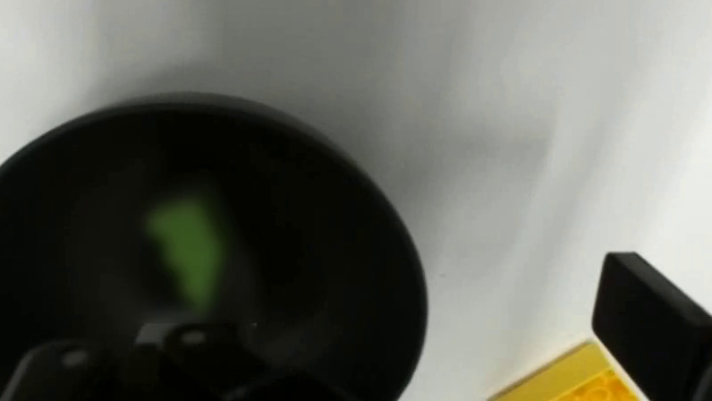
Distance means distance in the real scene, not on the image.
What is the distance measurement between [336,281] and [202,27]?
119 mm

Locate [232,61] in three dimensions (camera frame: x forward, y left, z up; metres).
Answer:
(0.258, 0.049, 0.054)

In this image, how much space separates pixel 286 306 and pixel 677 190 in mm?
180

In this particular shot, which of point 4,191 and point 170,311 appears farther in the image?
point 170,311

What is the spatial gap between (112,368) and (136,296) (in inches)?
7.63

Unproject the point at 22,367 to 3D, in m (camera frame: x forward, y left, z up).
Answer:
(0.101, 0.054, -0.027)

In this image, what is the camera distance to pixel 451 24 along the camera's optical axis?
0.26 metres

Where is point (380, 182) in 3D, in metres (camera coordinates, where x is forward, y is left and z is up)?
(0.287, -0.010, 0.008)

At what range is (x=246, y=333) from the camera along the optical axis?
30.3 cm

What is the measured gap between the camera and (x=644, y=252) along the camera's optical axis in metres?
0.31

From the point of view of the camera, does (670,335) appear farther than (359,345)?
No

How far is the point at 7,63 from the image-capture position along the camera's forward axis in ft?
0.82

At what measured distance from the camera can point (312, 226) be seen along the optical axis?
0.28m

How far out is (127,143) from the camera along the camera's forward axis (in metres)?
0.25

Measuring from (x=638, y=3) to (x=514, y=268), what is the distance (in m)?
0.12

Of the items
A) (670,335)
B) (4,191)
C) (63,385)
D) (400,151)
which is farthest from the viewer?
(400,151)

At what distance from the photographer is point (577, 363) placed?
13.11 inches

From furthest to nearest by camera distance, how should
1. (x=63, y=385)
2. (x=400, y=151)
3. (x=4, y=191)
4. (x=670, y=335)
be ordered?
(x=400, y=151) > (x=4, y=191) > (x=670, y=335) > (x=63, y=385)

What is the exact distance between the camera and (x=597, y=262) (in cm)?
31.3

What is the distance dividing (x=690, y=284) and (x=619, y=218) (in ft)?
0.18

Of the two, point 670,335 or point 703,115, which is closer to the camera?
point 670,335

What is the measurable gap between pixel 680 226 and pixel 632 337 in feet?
0.60

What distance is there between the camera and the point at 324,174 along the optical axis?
256 mm
